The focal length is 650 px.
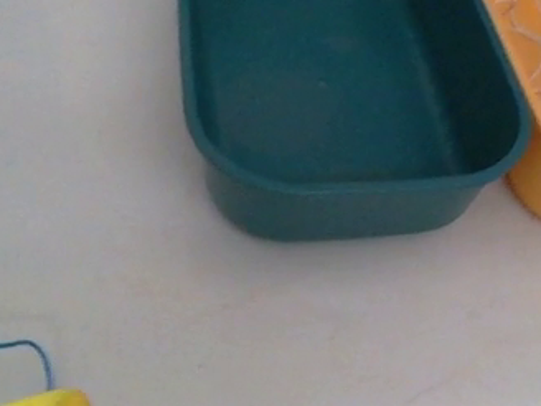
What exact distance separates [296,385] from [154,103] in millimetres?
177

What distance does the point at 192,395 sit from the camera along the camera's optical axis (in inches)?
11.16

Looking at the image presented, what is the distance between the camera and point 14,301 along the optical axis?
30.2cm

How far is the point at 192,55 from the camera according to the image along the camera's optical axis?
0.312 meters

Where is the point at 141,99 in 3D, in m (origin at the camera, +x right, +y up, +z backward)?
(-0.072, 0.058, -0.372)

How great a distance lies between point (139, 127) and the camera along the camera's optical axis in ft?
1.184

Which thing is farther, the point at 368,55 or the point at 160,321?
the point at 368,55

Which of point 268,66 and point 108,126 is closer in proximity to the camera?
point 108,126

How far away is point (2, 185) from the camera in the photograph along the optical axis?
0.335m

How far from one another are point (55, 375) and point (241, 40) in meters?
0.220

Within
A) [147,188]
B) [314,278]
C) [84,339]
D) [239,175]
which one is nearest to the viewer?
[239,175]

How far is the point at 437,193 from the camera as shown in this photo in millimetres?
278

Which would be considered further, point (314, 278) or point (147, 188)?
point (147, 188)

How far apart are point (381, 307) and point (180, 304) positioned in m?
0.095

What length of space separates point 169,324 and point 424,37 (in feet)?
0.782

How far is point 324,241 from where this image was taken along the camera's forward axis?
329 millimetres

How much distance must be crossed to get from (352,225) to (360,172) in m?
0.055

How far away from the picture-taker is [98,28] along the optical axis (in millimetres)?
401

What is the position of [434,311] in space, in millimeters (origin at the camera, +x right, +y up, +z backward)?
(80, -53, -312)

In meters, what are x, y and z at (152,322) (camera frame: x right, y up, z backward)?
(-0.052, -0.053, -0.300)

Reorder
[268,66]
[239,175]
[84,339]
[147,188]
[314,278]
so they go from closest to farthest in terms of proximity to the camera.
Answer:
[239,175]
[84,339]
[314,278]
[147,188]
[268,66]

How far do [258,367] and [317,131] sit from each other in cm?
13.9

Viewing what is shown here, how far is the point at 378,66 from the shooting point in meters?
0.398
